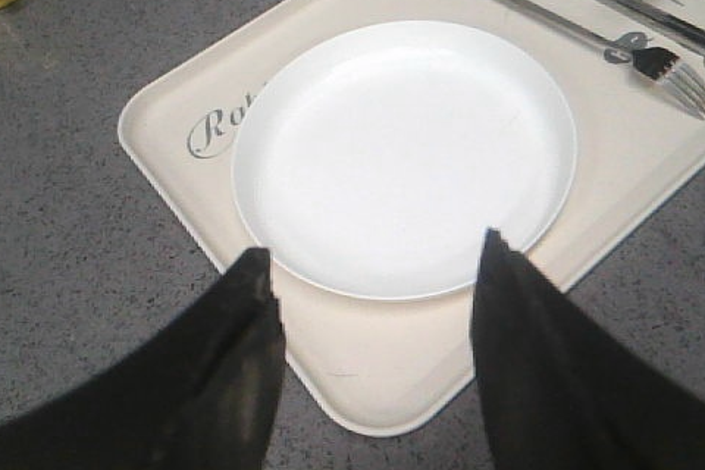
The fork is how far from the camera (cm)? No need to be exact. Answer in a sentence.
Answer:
From the look of it, the fork is 40 cm from the camera.
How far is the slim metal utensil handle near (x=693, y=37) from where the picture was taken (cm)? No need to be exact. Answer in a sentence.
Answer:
In this image, the depth of the slim metal utensil handle near (x=693, y=37) is roughly 42 cm.
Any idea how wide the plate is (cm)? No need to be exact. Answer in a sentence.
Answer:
The plate is approximately 18 cm in width.
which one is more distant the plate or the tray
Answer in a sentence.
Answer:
Of the plate and the tray, the one farther from the camera is the plate.
